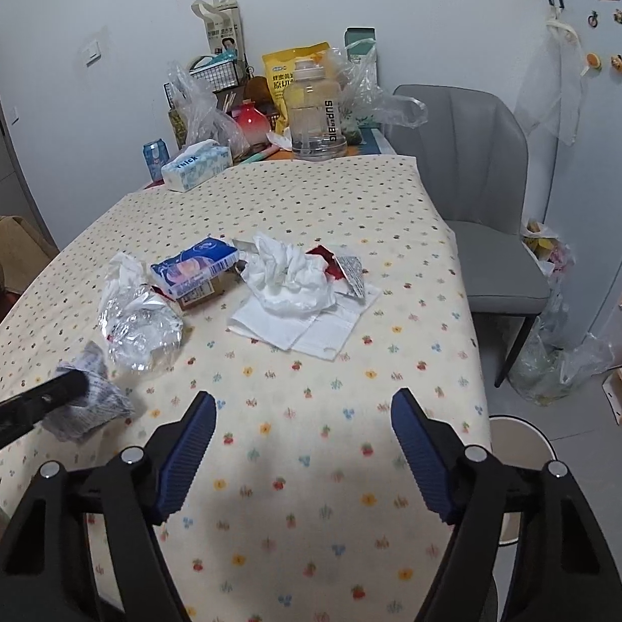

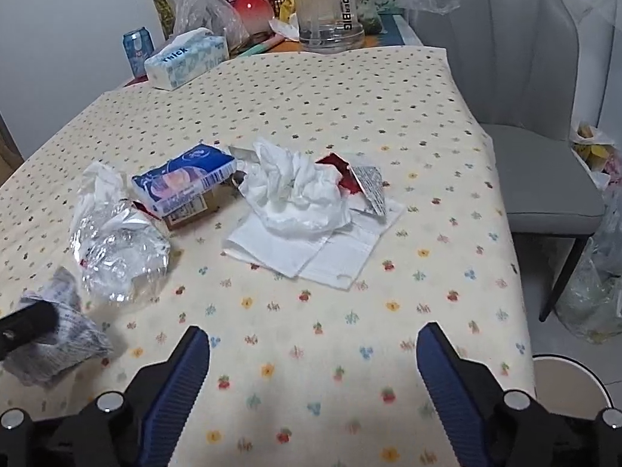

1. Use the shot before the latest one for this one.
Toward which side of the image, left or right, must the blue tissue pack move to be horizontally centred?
Right
